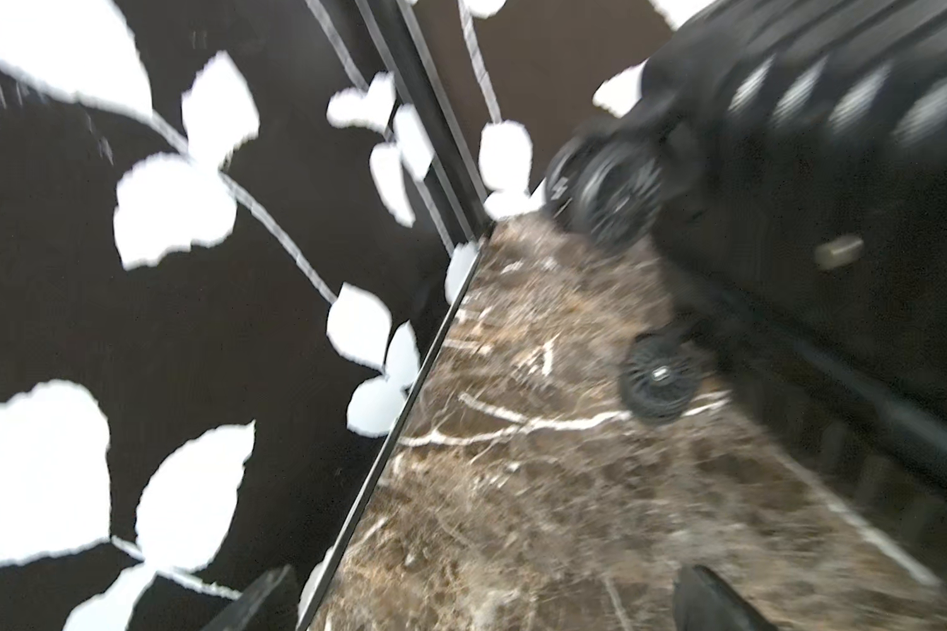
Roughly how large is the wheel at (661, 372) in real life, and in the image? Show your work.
Physical size ~ 5.9 cm
Edge pixels: (640, 419), (677, 340)
Size in the image = sqrt((677 - 640)**2 + (419 - 340)**2) = 87 px
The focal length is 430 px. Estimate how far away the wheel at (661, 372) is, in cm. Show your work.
Depth = focal length * physical size / size in the image = 430 * 5.9 / 87 = 29.2 cm
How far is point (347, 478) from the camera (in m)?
0.435
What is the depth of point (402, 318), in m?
0.513
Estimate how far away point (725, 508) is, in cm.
27.0
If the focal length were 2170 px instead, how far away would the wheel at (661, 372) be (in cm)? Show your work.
Depth = focal length * physical size / size in the image = 2170 * 5.9 / 87 = 147.2 cm
